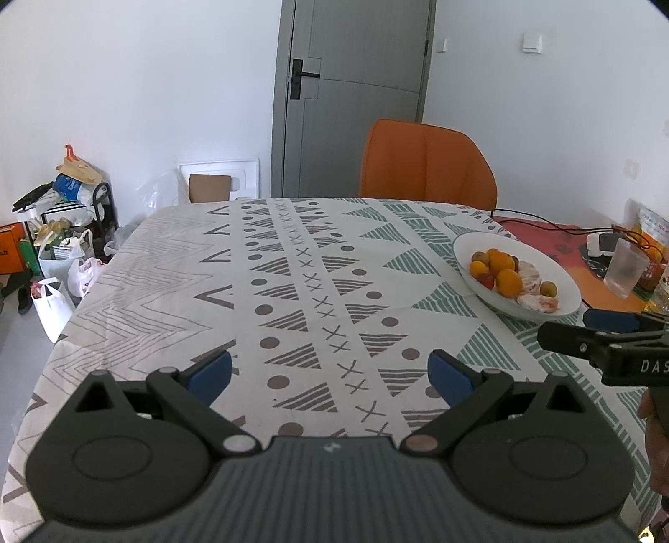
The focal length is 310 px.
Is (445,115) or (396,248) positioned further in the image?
(445,115)

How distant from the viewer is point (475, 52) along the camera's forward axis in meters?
1.085

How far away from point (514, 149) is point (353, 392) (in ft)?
4.021

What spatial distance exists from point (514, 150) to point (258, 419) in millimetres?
1290

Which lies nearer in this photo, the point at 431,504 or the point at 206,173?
the point at 431,504

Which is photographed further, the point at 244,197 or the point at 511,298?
the point at 244,197

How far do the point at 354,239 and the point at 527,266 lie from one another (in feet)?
0.899

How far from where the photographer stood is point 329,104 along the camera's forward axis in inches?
59.98

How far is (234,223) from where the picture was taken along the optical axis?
47.6 centimetres

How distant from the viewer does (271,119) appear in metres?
1.512

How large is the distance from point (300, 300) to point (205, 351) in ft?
0.382

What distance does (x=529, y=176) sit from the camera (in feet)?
3.180

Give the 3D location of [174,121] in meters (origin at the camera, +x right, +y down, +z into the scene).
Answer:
(-0.859, -0.855, 1.377)

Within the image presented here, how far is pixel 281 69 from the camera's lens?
1353 mm

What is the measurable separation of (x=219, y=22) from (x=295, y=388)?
1.771 m

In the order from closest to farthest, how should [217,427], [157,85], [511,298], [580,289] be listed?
[217,427] → [511,298] → [580,289] → [157,85]

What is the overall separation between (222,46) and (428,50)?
3.821ft

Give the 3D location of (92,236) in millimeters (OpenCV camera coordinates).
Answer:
(-1285, -227, 1292)

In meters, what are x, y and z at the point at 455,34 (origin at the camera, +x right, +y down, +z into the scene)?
(0.653, -1.300, 1.169)

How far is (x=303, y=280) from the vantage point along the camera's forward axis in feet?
1.204

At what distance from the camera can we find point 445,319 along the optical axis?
0.326 m

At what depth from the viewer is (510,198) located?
109.3cm

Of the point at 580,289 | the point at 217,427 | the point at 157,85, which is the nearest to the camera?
the point at 217,427
